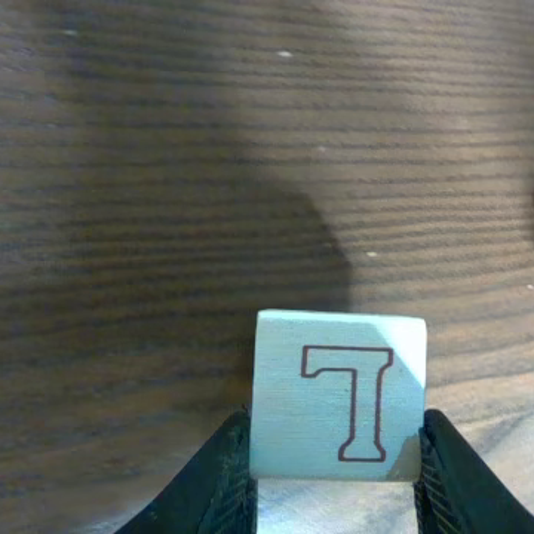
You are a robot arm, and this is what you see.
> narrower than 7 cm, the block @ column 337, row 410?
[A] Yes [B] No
[A] Yes
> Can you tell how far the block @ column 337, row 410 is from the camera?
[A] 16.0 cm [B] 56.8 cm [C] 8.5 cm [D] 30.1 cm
[C] 8.5 cm
